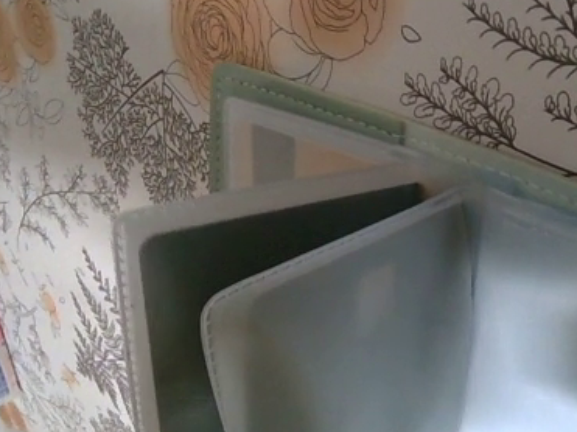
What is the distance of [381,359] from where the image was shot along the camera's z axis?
4.01 inches

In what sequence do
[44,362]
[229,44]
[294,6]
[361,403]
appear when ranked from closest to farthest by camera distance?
[361,403] < [294,6] < [229,44] < [44,362]

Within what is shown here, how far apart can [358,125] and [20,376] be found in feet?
1.171

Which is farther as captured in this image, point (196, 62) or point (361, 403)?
point (196, 62)

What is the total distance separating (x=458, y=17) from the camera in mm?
105

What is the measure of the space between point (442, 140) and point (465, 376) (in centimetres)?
5.0

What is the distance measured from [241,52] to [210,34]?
1.2 centimetres

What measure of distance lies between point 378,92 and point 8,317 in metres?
0.330

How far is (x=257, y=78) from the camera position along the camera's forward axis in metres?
0.150

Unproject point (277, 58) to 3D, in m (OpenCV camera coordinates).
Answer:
(-0.002, -0.036, 0.143)

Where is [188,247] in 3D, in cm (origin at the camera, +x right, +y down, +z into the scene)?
(-1.4, 0.5, 8.8)

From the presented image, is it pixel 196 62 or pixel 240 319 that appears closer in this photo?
pixel 240 319

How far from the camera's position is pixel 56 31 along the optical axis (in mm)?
219

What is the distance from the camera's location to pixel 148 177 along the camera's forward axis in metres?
0.204

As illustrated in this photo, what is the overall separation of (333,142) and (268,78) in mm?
24

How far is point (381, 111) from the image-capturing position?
0.124 metres

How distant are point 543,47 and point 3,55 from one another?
0.746ft

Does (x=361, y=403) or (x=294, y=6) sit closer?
(x=361, y=403)

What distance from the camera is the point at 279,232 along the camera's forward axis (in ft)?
0.320

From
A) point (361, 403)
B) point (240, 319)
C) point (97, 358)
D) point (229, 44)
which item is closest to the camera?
point (240, 319)

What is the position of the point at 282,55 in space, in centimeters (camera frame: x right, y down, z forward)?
(-0.1, -3.6, 14.1)

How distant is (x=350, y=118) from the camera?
131mm

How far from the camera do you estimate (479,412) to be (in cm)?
12.4
